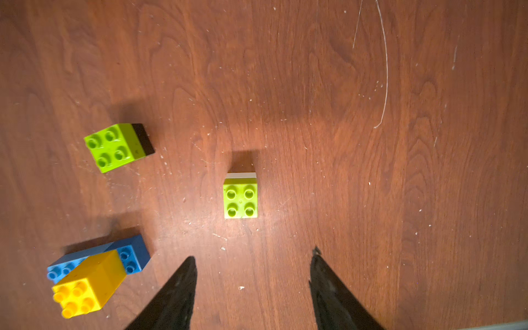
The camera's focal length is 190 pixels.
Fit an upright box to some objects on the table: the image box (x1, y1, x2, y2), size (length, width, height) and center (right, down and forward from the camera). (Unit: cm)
blue toy block: [105, 235, 150, 275]; [4.5, 2.9, 2.5]; [-16.2, 9.9, 22.2] cm

